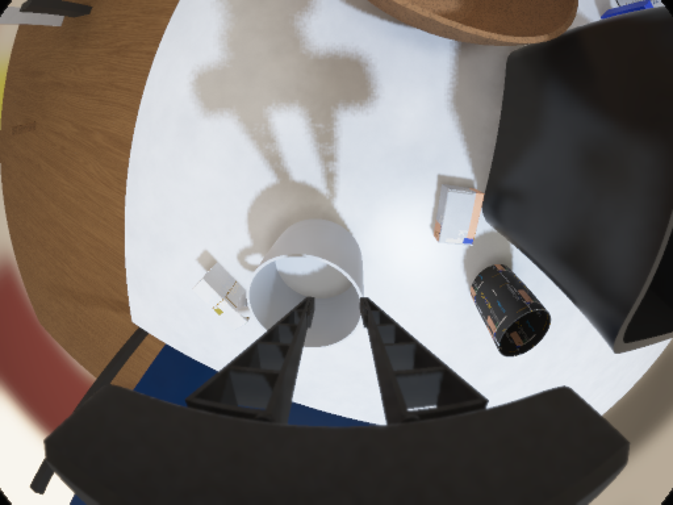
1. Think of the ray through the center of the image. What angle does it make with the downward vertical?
27 deg
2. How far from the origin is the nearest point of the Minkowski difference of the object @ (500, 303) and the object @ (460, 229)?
1.9 inches
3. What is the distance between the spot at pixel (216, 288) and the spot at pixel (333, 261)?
5.9 inches
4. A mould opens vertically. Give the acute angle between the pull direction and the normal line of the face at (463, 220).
0 deg
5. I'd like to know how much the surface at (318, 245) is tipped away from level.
90 deg
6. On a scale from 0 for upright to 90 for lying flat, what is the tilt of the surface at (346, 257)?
0 deg
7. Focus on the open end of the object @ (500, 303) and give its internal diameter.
2.3 inches
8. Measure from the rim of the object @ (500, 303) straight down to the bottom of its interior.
3.2 inches
